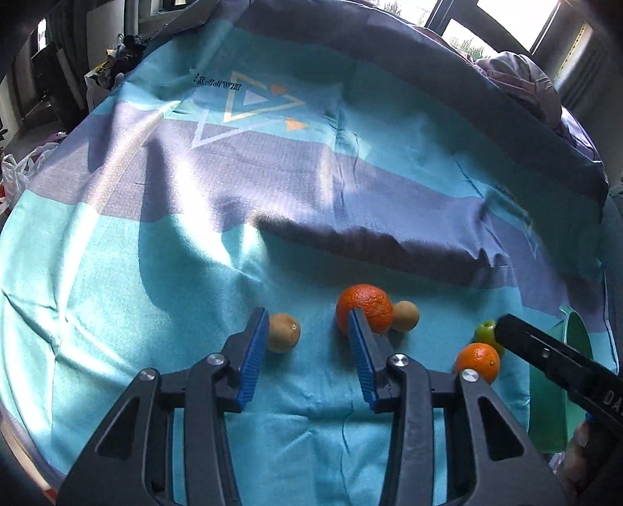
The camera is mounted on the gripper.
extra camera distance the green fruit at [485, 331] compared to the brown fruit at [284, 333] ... 38 mm
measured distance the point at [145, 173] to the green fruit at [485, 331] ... 370 mm
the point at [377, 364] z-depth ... 79 mm
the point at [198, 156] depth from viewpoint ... 216 mm
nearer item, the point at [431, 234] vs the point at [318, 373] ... The point at [318, 373]
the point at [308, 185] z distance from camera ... 219 mm
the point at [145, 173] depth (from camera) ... 189 mm
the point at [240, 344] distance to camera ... 89 mm
